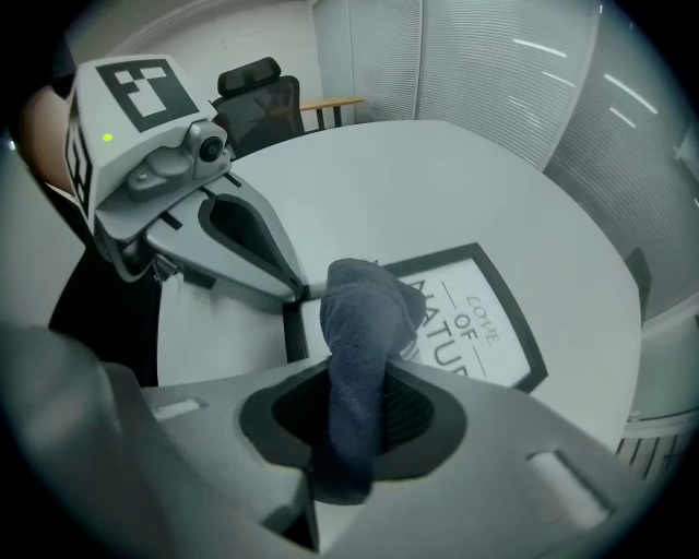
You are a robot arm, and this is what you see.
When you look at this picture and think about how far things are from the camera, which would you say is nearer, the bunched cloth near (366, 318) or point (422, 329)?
bunched cloth near (366, 318)
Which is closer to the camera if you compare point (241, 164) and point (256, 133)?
point (241, 164)
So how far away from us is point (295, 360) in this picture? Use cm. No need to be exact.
12
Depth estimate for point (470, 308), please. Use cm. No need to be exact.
12
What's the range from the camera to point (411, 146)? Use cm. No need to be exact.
31
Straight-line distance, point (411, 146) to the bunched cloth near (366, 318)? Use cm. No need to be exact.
41
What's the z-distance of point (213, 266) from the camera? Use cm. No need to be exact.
8
